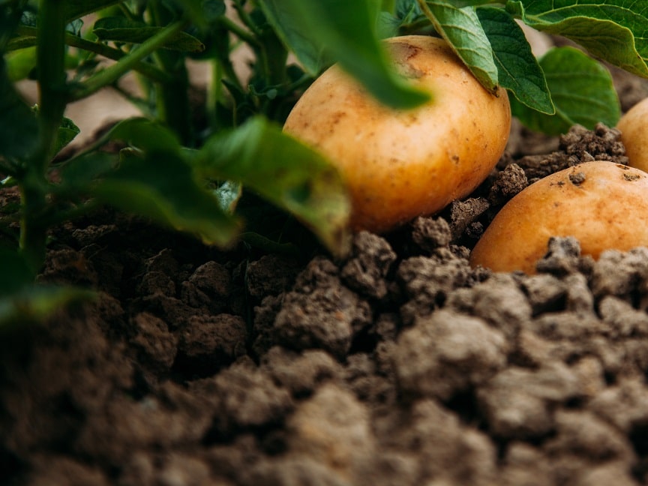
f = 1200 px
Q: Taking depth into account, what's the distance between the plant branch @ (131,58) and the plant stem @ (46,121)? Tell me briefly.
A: About 3.5 centimetres apart.
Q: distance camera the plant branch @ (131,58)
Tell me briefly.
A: Depth: 40.5 centimetres.
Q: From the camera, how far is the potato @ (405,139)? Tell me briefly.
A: Around 40.2 centimetres.
